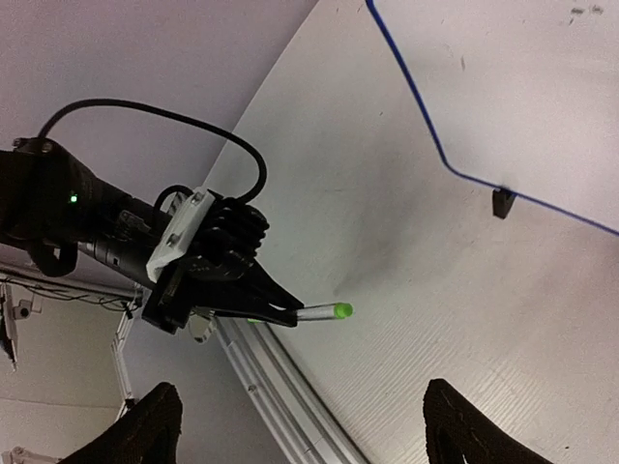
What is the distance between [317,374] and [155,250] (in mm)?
272

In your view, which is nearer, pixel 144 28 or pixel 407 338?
pixel 407 338

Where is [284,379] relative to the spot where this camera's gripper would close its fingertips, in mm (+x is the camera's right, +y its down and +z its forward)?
(-25, 141, 315)

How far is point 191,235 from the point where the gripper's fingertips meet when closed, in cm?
9.2

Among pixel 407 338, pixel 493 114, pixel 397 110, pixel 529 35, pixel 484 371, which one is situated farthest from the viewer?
pixel 397 110

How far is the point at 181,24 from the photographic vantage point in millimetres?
528

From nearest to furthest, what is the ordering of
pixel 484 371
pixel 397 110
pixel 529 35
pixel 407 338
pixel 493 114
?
pixel 529 35, pixel 493 114, pixel 484 371, pixel 407 338, pixel 397 110

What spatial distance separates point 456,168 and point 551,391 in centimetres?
22.6

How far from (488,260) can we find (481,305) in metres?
0.044

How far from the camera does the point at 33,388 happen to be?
2.124 feet

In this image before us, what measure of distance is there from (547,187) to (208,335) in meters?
0.537

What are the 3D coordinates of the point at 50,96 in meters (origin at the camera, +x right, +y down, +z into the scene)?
(-0.469, -0.255, 0.462)

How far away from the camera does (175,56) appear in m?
0.558

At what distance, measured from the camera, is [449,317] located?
297mm

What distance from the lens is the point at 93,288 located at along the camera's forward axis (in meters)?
0.704

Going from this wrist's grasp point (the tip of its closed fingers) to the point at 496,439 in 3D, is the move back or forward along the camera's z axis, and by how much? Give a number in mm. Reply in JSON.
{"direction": "back", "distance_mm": 39}

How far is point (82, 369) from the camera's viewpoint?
76.3cm

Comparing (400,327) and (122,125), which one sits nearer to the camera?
(400,327)

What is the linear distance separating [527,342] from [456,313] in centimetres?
7.7

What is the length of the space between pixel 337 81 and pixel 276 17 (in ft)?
0.890

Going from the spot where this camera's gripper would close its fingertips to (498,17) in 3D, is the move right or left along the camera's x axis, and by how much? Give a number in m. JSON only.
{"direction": "right", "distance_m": 0.100}

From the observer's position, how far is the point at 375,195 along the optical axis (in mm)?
394

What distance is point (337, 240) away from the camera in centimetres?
41.9

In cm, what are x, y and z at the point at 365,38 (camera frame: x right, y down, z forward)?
(10.3, -31.9, 47.6)

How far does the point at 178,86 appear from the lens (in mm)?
594

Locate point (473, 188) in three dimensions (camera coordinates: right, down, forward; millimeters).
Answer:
(175, -45, 310)

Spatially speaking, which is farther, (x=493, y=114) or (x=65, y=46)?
(x=65, y=46)
